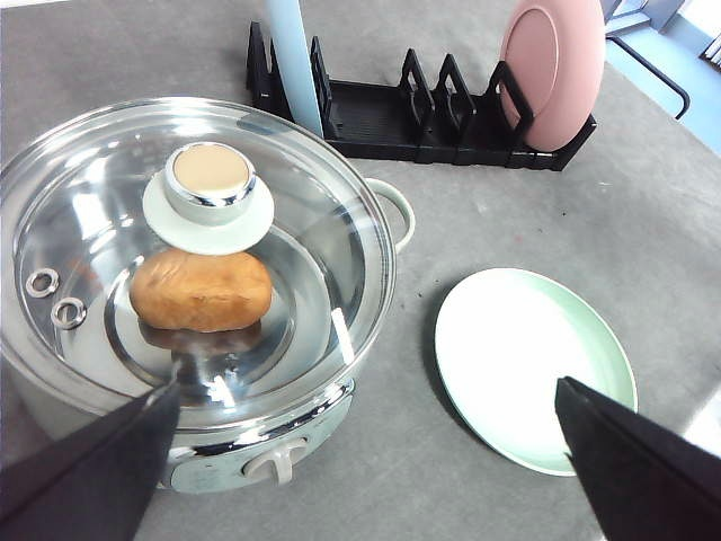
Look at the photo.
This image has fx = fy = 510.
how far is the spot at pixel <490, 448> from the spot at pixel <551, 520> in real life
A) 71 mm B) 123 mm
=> A)
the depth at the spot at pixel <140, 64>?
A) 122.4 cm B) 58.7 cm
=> B)
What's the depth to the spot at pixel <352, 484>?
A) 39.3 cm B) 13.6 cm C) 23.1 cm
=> A)
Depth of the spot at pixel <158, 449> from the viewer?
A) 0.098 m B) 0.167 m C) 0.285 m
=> A)
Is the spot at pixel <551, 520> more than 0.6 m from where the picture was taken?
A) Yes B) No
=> B)
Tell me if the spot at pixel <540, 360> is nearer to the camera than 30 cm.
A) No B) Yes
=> A)
